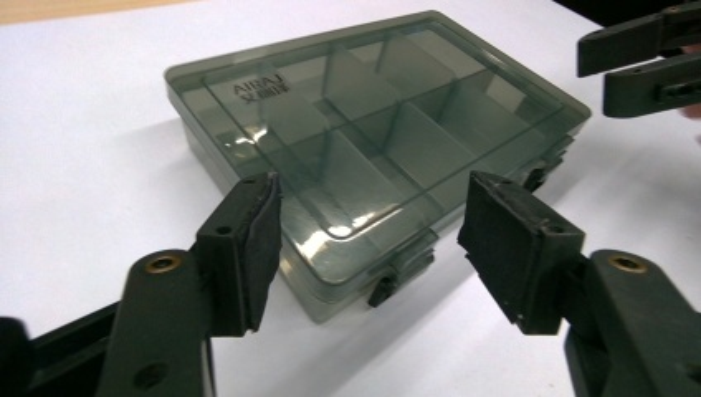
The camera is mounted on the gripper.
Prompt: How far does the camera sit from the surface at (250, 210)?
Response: 8.2 centimeters

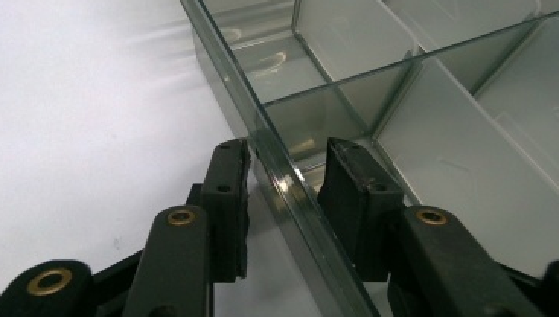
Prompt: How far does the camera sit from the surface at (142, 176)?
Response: 11.2 centimeters

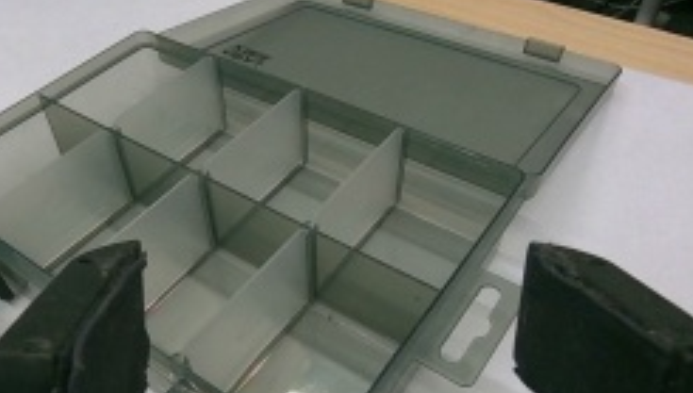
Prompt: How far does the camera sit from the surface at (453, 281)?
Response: 18.9 centimeters

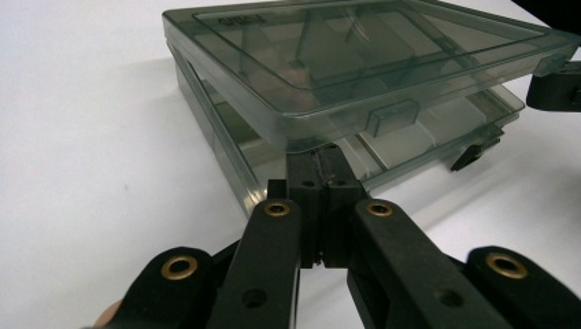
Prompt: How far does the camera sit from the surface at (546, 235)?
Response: 19.3 centimeters

